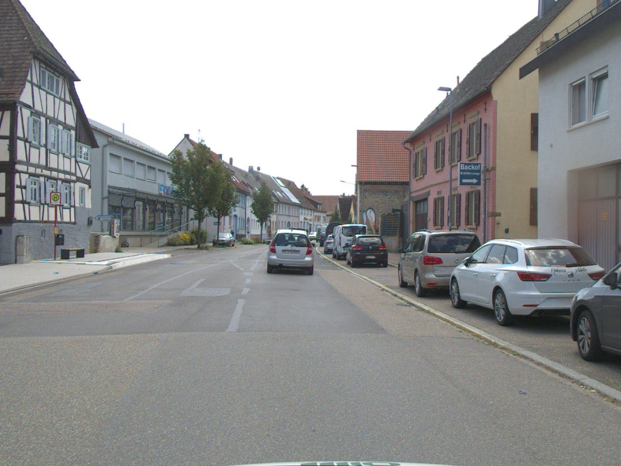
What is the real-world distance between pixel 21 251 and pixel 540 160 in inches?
833

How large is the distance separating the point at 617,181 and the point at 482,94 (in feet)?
36.2

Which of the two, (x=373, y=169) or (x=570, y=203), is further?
(x=373, y=169)

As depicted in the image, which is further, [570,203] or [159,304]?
[570,203]

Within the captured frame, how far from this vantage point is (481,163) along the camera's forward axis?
27.5 metres

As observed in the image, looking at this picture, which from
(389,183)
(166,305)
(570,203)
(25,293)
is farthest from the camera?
(389,183)

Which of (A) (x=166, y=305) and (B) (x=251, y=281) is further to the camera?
(B) (x=251, y=281)

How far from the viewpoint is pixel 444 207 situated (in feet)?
112

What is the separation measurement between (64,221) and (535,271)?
27.2 m

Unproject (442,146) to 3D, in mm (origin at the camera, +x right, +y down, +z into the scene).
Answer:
(7255, -4528, 34359)

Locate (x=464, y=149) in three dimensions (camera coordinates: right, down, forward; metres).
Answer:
(7.57, -3.91, 30.77)

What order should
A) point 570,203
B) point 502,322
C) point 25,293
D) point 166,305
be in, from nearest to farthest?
1. point 502,322
2. point 166,305
3. point 25,293
4. point 570,203

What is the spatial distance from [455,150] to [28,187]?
2071 centimetres

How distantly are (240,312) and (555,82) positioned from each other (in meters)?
14.4

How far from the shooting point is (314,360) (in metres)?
7.37

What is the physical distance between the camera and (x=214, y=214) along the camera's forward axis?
6360 cm

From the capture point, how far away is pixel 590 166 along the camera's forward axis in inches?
746

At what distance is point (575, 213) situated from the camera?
19.7m

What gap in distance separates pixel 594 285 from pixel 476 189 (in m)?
21.4

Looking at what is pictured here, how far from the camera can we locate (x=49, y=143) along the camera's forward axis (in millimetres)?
29997

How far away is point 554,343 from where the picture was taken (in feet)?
29.3

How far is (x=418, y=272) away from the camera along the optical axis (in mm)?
16117

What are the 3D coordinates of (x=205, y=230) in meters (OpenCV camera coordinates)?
(-11.01, -0.23, 66.17)
